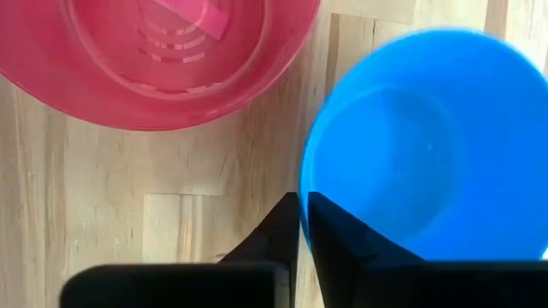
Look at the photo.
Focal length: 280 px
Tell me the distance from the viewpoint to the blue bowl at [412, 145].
14.2 cm
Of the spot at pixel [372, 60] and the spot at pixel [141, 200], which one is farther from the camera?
the spot at pixel [141, 200]
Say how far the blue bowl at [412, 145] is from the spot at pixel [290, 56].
8.4 cm
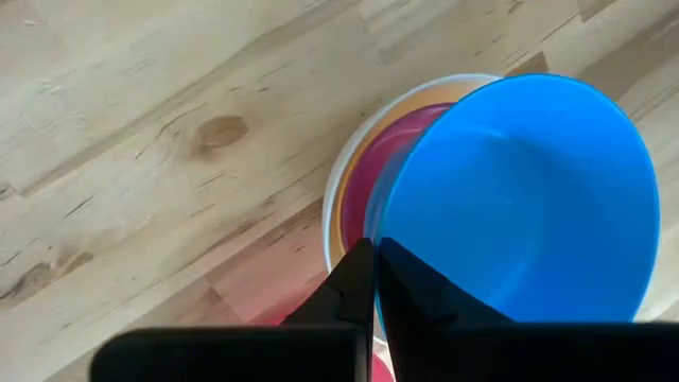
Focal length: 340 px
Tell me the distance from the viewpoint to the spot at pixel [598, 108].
12.5 cm
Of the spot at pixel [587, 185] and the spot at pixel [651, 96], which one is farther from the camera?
the spot at pixel [651, 96]
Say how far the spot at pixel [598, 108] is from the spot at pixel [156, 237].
22.1 cm
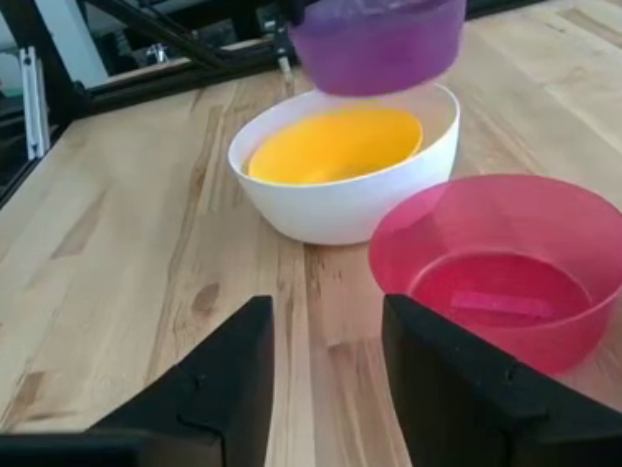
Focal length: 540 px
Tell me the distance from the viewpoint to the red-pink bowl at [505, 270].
29.9 cm
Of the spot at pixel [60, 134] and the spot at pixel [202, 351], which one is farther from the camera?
the spot at pixel [60, 134]
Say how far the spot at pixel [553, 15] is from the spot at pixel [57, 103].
62.7 cm
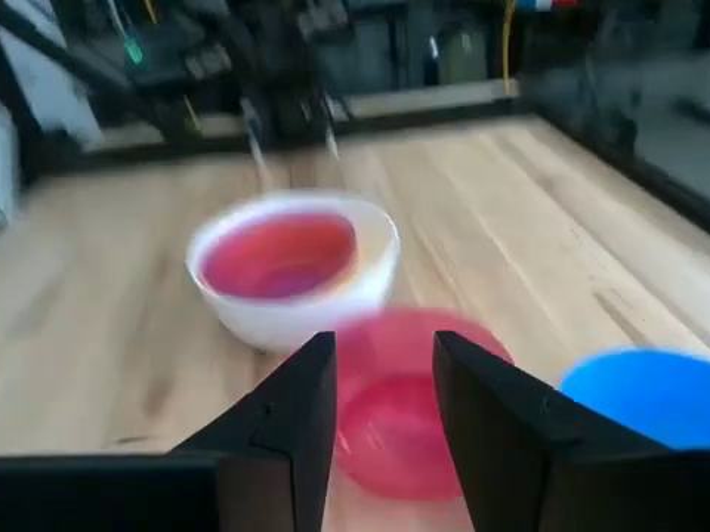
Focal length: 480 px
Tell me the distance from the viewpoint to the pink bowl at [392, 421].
29.1 cm
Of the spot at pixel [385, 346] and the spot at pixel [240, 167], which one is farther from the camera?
the spot at pixel [240, 167]
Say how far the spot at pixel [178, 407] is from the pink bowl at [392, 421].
14.2 cm
